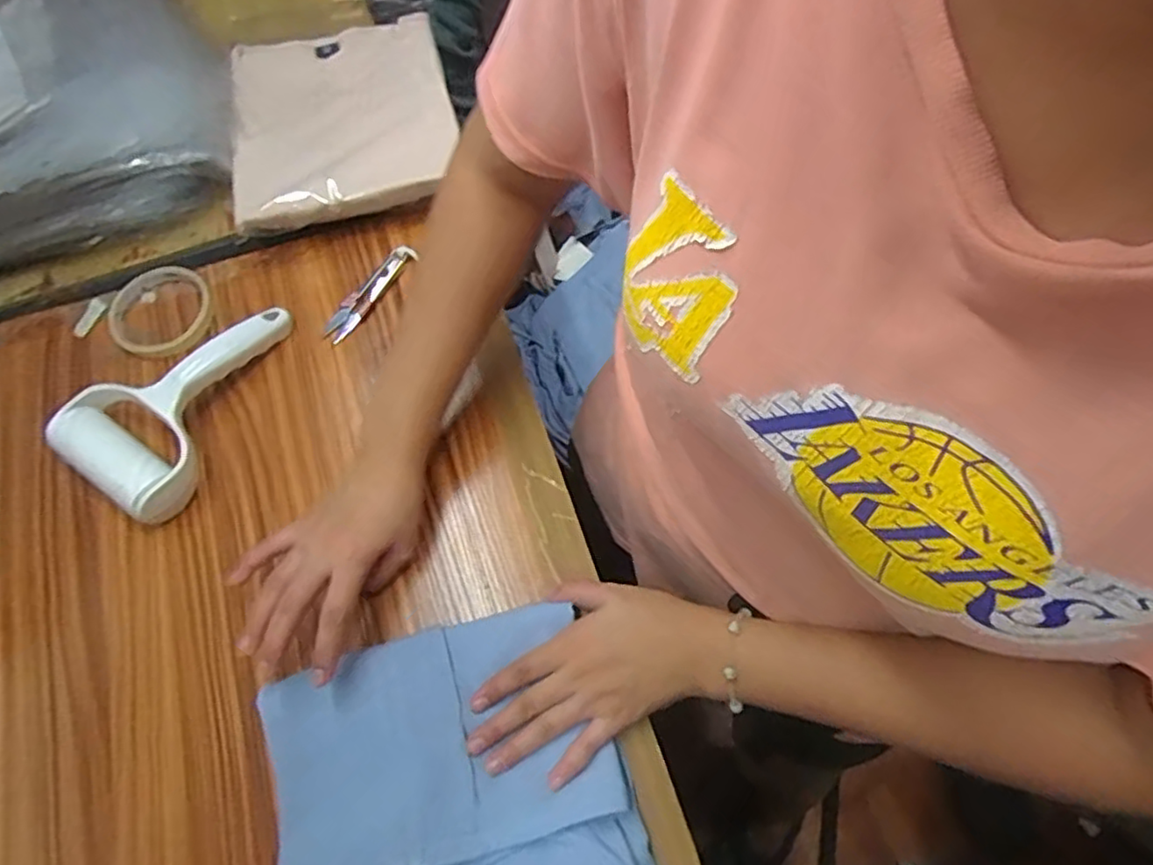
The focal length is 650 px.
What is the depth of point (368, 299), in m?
0.560
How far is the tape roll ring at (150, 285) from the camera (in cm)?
55.7
